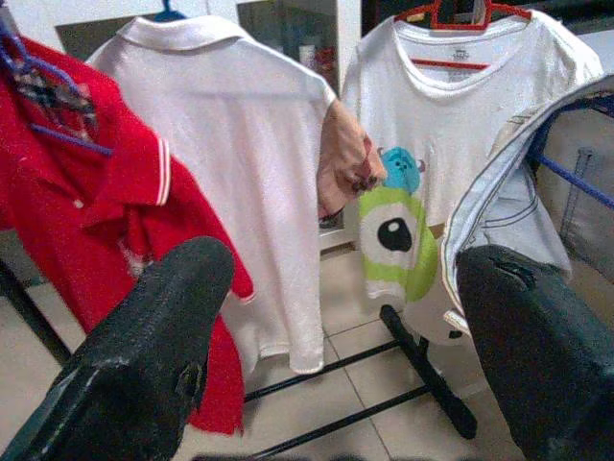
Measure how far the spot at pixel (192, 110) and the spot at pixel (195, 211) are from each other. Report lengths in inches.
4.9 inches.

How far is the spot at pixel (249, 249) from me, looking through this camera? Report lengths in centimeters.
55.1 centimeters.

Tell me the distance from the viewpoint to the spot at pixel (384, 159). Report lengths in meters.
0.679 meters.

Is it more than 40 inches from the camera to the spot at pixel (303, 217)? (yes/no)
No.

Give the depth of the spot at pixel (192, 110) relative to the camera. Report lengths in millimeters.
460 millimeters.

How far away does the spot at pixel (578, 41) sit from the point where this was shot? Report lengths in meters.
0.474 meters.

